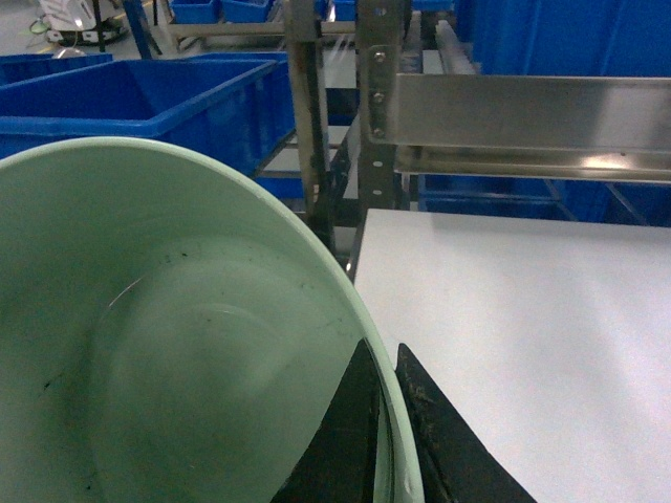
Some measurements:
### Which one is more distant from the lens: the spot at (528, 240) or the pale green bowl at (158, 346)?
spot at (528, 240)

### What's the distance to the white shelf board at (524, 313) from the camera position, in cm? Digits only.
42.0

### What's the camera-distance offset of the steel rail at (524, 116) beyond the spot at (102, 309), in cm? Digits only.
29.4

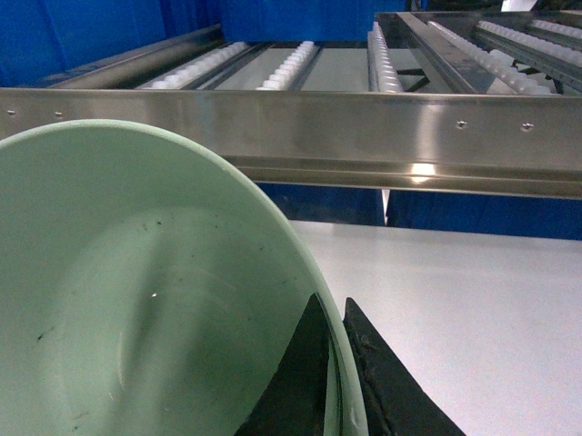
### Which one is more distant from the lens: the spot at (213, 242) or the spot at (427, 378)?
spot at (427, 378)

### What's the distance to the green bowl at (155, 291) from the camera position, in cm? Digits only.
12.1

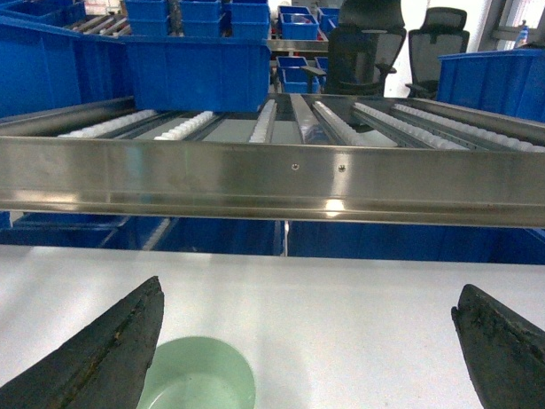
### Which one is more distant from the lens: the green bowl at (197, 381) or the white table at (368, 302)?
white table

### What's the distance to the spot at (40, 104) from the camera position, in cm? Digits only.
71.4

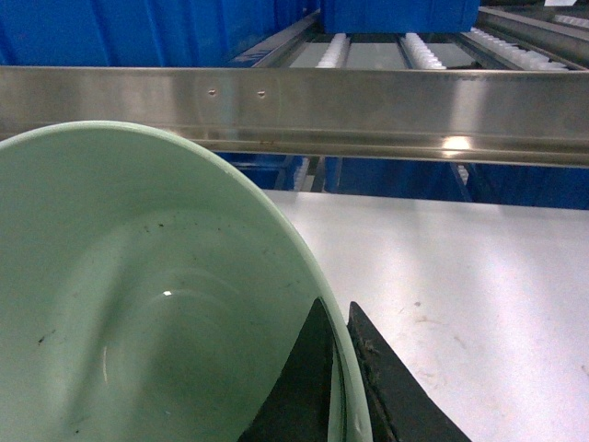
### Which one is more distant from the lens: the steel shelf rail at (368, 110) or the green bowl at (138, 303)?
steel shelf rail

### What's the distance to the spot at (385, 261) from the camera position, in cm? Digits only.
43.3

